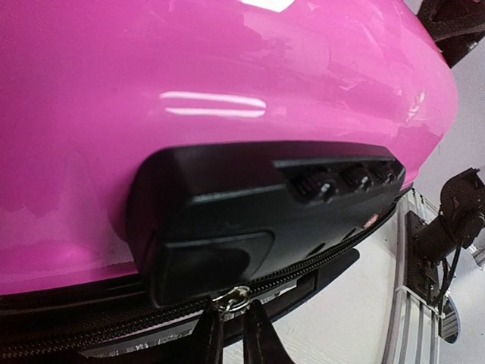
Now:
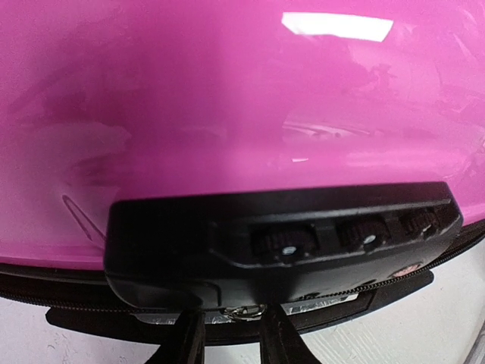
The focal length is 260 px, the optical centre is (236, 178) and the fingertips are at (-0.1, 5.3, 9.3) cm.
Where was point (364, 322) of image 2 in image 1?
[310, 307]
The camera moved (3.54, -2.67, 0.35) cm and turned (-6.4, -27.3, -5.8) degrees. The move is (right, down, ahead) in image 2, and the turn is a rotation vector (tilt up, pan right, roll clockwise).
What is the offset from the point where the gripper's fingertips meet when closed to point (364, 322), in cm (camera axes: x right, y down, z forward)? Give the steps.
Same point in image 1: (310, 307)
Lens distortion: too large to triangulate
Depth ~ 18.3 cm
Right of the camera ~ 11.2 cm
Down from the camera ~ 12.6 cm
From the fingertips = (right, down, depth) - fingertips = (11.2, 12.6, 18.3) - (-0.1, 5.3, 9.3) = (11.3, 7.3, 9.0) cm
Would closing now pinch that exact spot? no
